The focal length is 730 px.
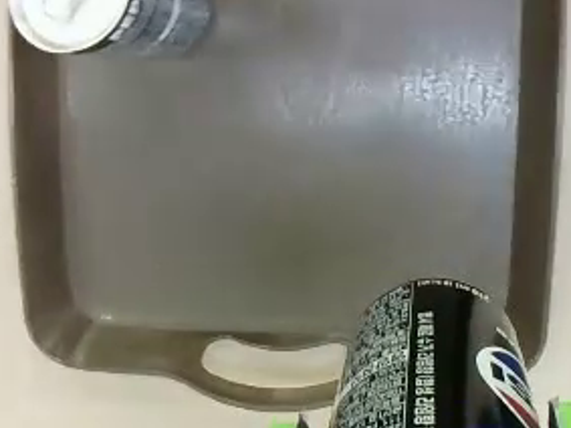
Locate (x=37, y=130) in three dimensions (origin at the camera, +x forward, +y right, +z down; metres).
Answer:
(0.392, -0.139, -0.047)

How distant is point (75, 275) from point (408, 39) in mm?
229

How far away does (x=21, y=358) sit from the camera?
438 mm

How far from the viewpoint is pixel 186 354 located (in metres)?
0.403

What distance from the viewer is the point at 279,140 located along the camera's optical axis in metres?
0.384

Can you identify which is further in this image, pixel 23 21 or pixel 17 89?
pixel 17 89

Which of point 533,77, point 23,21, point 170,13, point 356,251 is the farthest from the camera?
point 356,251

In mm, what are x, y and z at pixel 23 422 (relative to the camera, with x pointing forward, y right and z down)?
(450, -176, 135)

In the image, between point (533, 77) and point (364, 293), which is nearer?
point (533, 77)

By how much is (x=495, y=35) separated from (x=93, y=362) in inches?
11.12

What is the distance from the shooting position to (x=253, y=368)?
408 millimetres

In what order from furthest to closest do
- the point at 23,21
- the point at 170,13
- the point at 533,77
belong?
the point at 533,77
the point at 170,13
the point at 23,21

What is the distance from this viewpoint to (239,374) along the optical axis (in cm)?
40.8

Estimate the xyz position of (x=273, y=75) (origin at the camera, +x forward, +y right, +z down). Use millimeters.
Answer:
(378, -7, -72)

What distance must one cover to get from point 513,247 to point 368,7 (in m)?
0.148

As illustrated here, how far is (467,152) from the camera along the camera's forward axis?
0.371m

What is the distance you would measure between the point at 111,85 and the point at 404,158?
0.163m

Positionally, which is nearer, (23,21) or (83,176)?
(23,21)

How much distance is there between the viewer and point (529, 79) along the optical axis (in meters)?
0.358

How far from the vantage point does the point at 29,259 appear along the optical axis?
15.61 inches

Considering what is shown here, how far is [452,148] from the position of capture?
371 millimetres

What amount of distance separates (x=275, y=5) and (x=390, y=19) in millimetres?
60

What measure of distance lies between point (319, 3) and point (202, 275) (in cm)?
16.0
